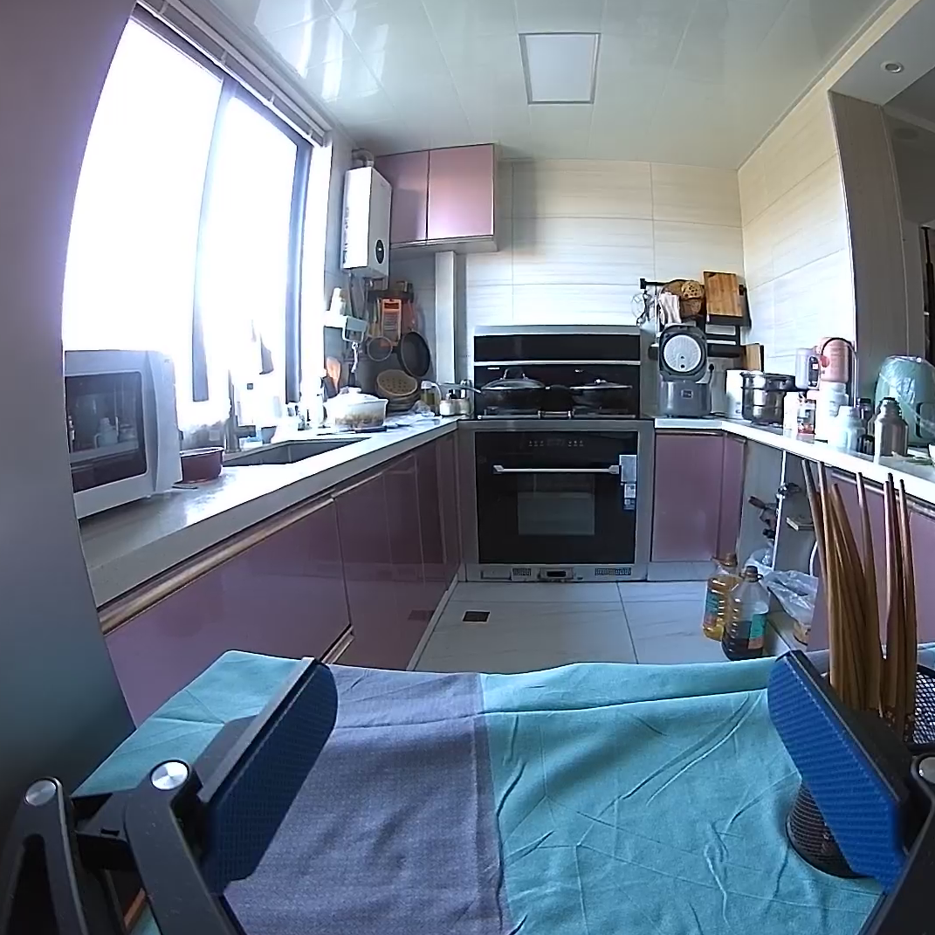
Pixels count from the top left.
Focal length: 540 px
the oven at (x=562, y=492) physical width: 0.8 m
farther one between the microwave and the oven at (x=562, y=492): the oven
